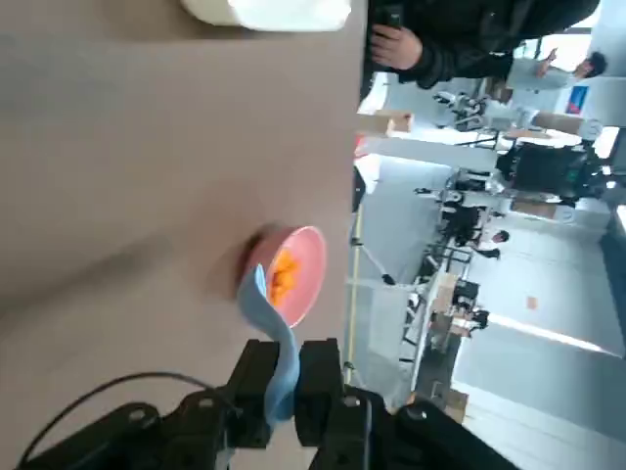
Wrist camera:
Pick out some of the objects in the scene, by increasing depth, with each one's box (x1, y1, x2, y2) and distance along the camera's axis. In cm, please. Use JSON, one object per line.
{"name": "orange food piece", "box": [269, 249, 300, 306], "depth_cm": 51.2}
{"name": "pink bowl", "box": [246, 226, 327, 328], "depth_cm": 51.4}
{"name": "cardboard box", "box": [511, 200, 558, 219], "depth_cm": 200.4}
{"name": "cardboard box", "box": [357, 110, 413, 136], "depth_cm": 208.6}
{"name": "cardboard box", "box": [431, 273, 458, 312], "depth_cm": 259.7}
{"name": "cardboard box", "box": [444, 389, 469, 424], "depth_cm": 305.5}

